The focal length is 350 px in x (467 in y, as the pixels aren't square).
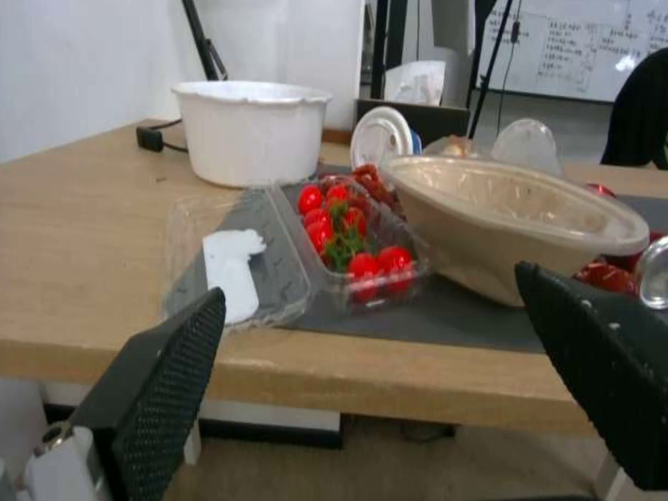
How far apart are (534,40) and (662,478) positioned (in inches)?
109.14

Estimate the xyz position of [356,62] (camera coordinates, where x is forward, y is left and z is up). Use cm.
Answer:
(71.5, -4.7, 28.6)

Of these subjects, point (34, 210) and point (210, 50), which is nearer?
point (34, 210)

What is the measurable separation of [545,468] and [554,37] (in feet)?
7.016

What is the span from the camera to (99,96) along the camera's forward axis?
2.628 ft

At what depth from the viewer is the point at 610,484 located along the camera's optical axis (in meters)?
0.959

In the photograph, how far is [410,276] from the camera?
0.820 feet

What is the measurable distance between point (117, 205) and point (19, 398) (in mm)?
907

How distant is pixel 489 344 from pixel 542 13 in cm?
265.5

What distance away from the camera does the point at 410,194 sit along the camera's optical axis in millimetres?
276

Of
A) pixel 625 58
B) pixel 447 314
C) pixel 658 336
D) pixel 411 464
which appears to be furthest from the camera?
pixel 625 58

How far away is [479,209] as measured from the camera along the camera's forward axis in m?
0.231

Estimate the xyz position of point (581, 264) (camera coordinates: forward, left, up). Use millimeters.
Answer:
(223, -161, -7)

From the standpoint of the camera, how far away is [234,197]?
1.377 ft

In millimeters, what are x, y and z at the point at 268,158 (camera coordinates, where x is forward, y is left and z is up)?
(446, 82, 86)

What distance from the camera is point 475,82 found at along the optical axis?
2338mm

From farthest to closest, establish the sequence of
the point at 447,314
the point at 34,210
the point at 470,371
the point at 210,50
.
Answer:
the point at 210,50 > the point at 34,210 > the point at 447,314 > the point at 470,371

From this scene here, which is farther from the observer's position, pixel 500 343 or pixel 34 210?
pixel 34 210

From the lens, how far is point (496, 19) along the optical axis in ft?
7.400

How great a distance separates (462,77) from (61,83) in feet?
7.722

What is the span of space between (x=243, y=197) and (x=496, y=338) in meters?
0.291

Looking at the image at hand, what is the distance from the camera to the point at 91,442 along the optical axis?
6.4 cm

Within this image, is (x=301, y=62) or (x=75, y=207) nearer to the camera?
(x=75, y=207)
